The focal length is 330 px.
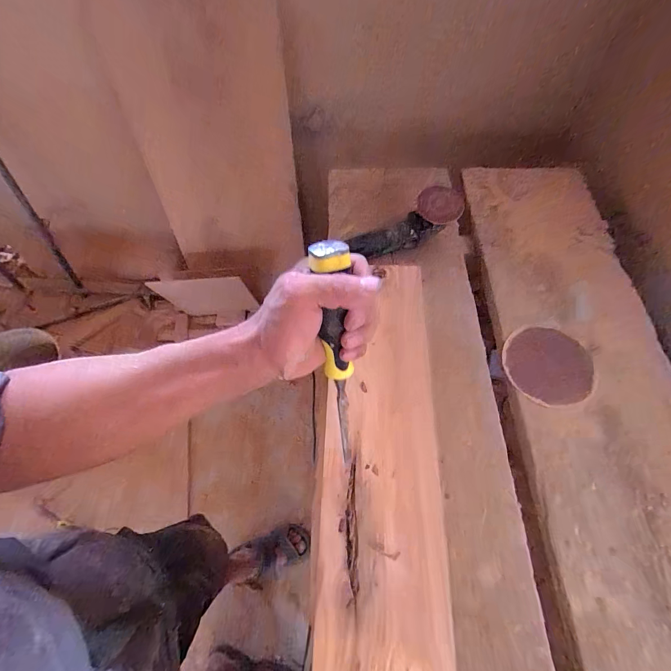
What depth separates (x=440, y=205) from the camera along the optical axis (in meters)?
0.75

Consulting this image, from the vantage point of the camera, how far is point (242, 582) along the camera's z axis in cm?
103.5

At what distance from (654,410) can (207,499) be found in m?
1.27

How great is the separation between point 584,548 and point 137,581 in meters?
0.62

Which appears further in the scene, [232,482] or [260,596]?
[232,482]

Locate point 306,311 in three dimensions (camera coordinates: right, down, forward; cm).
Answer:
(-2.1, -1.8, 24.5)

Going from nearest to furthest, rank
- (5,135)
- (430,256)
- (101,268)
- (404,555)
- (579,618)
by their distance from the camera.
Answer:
(404,555) < (579,618) < (430,256) < (5,135) < (101,268)

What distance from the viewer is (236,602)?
1.03 metres

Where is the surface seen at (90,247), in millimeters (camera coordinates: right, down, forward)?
(-1084, -387, 1480)

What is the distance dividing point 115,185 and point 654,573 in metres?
1.78

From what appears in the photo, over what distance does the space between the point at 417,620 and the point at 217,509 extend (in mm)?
1006

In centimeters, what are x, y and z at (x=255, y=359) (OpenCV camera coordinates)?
(-6.5, 1.9, 27.0)

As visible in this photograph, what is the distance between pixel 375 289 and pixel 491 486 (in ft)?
1.54

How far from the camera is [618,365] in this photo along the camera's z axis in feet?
2.11

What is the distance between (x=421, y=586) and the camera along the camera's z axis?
377mm

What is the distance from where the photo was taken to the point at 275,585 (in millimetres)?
1049

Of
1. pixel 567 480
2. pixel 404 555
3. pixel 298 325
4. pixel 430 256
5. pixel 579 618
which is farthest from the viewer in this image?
pixel 430 256

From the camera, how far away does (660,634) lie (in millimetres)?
459

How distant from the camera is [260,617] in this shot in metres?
1.02

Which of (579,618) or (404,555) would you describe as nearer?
(404,555)

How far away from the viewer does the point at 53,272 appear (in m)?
1.61

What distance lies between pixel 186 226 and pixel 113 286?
551 millimetres

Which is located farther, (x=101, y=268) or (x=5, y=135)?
(x=101, y=268)
